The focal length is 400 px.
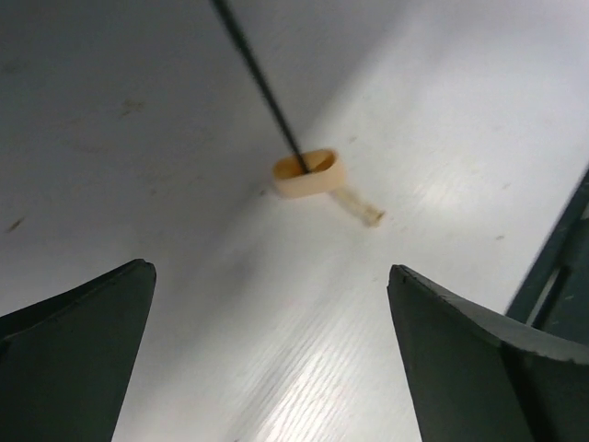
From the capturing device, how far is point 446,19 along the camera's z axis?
0.40 metres

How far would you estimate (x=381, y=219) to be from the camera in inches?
13.31

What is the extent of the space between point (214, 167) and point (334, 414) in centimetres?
21.2

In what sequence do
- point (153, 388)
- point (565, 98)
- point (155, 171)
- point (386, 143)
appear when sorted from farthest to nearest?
point (565, 98), point (386, 143), point (155, 171), point (153, 388)

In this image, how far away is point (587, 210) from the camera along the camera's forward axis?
0.38m

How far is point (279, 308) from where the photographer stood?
1.004ft

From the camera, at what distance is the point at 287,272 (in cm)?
31.4

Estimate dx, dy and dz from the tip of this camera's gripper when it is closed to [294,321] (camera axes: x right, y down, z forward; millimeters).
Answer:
(10, 59, 157)

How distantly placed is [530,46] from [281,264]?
343mm

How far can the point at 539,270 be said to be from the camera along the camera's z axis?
356mm

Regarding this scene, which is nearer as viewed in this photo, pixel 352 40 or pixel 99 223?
pixel 99 223

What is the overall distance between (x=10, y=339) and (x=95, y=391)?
1.48 inches

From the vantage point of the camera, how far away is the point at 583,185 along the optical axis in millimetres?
385

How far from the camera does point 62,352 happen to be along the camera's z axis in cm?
8.8

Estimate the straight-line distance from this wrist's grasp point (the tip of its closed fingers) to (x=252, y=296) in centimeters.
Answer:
16.2

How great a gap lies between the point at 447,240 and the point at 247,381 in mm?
202

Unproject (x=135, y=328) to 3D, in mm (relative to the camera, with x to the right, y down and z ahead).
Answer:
(-53, 36, 130)

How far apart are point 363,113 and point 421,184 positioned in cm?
8.1

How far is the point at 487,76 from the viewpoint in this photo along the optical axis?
393mm

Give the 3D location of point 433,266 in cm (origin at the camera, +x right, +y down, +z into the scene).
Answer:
(11.7, 3.8, 33.7)

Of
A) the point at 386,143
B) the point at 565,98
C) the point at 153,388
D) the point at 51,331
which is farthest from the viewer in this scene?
the point at 565,98

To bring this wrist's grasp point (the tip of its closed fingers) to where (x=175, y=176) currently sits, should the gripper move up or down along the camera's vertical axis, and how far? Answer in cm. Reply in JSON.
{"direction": "up", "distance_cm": 5.4}

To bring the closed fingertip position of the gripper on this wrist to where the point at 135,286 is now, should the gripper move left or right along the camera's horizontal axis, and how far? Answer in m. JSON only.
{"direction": "left", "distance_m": 0.044}

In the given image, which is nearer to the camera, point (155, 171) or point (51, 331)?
point (51, 331)

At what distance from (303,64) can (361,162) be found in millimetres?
103

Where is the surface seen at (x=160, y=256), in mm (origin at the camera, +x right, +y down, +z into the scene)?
(-102, 27, 299)

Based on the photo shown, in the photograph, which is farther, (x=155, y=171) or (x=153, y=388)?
(x=155, y=171)
